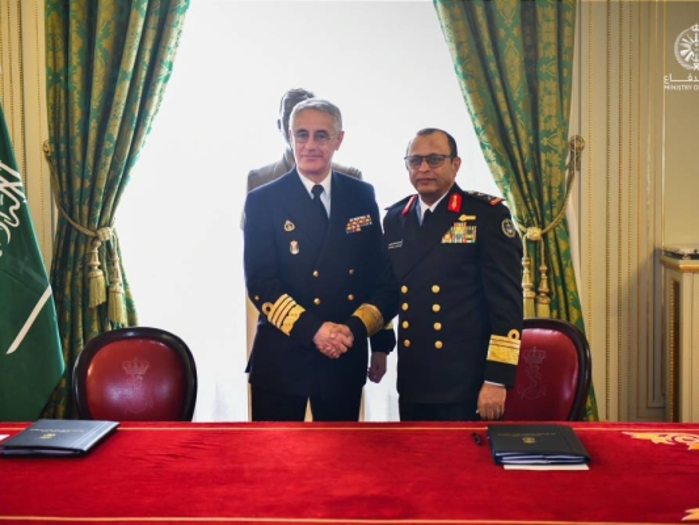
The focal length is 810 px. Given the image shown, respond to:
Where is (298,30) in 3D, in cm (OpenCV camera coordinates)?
(-23, -106, 369)

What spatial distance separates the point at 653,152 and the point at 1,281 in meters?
2.89

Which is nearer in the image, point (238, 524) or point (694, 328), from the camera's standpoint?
point (238, 524)

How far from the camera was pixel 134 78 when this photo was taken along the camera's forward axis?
363 centimetres

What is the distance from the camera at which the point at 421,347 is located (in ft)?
7.38

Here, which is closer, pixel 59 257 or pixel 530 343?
pixel 530 343

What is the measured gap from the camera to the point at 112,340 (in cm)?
232

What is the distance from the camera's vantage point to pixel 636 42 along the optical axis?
144 inches

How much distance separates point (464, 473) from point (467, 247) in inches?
32.0

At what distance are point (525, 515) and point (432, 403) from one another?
0.91 m

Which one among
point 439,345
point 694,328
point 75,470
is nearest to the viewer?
point 75,470

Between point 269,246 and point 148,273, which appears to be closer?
point 269,246

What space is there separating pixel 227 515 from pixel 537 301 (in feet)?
8.14

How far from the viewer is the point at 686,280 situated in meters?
3.40

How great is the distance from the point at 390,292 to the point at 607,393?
1768 millimetres

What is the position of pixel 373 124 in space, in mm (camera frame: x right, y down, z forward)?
(108, -633, 3695)

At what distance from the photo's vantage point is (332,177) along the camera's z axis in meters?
2.56

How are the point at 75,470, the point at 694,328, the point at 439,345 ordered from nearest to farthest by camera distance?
the point at 75,470
the point at 439,345
the point at 694,328

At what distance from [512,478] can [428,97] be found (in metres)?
2.49

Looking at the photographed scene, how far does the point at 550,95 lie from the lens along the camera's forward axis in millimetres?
3573

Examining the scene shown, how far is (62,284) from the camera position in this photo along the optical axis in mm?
3677

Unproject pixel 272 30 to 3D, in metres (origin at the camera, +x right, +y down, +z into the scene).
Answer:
(-0.35, -1.06, 3.69)

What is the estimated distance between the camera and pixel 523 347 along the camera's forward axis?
2.30 m
